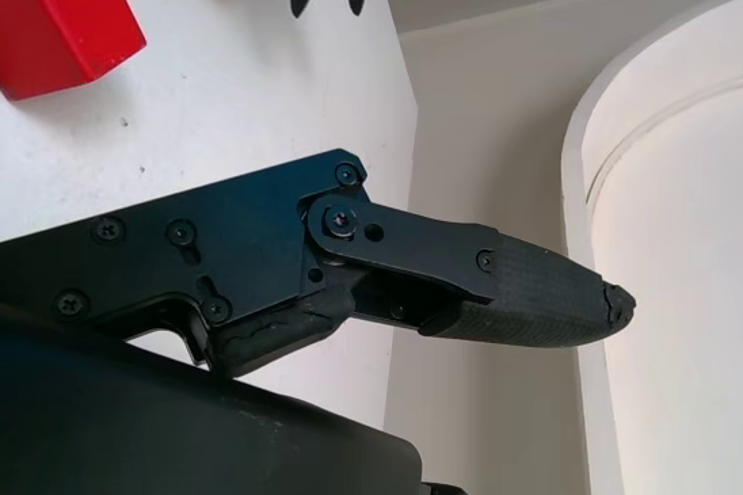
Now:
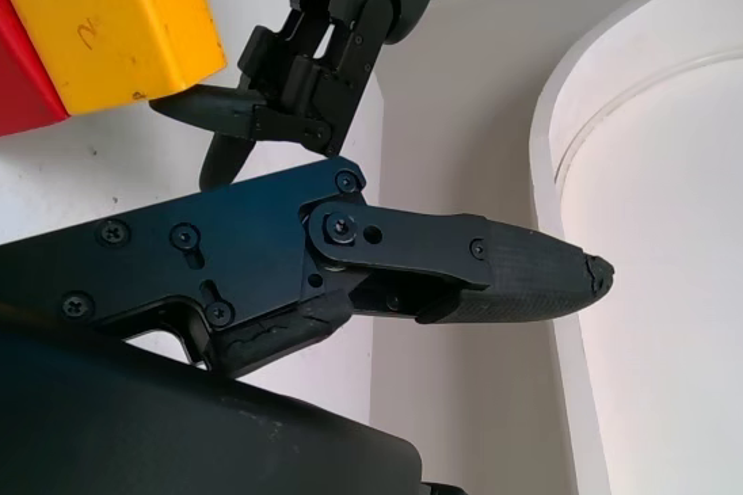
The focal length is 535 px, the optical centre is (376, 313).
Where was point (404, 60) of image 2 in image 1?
[444, 70]
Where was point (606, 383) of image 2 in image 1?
[626, 398]
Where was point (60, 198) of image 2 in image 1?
[89, 161]
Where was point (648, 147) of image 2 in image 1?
[685, 164]
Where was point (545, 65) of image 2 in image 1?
[584, 80]
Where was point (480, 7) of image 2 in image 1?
[523, 21]
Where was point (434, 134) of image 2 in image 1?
[468, 144]
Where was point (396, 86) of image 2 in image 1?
[434, 95]
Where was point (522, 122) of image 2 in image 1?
[557, 135]
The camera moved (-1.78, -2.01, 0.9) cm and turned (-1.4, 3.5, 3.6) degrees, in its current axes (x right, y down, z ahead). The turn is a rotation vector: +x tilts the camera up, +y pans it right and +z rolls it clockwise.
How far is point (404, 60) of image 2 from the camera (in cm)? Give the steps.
Same point in image 1: (444, 70)
Lens distortion: small
Without the rotation = (444, 70) rotated by (1.4, -3.5, -3.6) degrees = (396, 53)
Disparity in x = 396 - 404 = -8 px, too small to triangulate
Estimated depth ≈ 118.8 cm
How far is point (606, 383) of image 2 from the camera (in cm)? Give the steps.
Same point in image 1: (626, 398)
Lens distortion: small
Without the rotation = (626, 398) rotated by (1.4, -3.5, -3.6) degrees = (591, 368)
Disparity in x = 591 - 606 = -15 px
Pixels from centre = 591 - 376 = 215 px
Depth = (focal length * move right - pixels from centre * move ahead) / disparity = (535 * (-1.78) - 215 * 0.9) / (-15) = (-952.3 - 193.5) / (-15) = -1145.8 / (-15) = 76.4 cm
